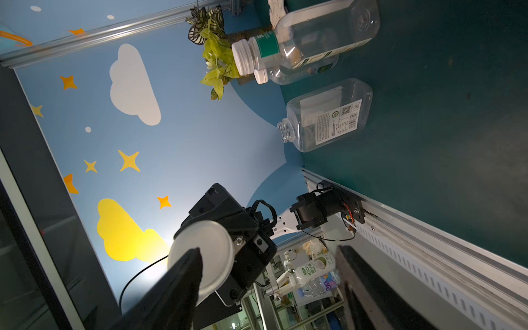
The wider labelled bottle near (329, 117): still ahead of the fingertips after they advance 13 in in the direction they face?

No.

Where does the white bottle cap near (217, 246) sit, left or right, with respect to the gripper?

Left.

How far do I need to slide sideways to line up with the wider labelled bottle near (329, 117)? Use inches. A rough figure will do.

Right by 4 in.

Tool tip moves 0.93 in along its heading. Still short of the white bottle cap near (217, 246) afterwards?

Yes.

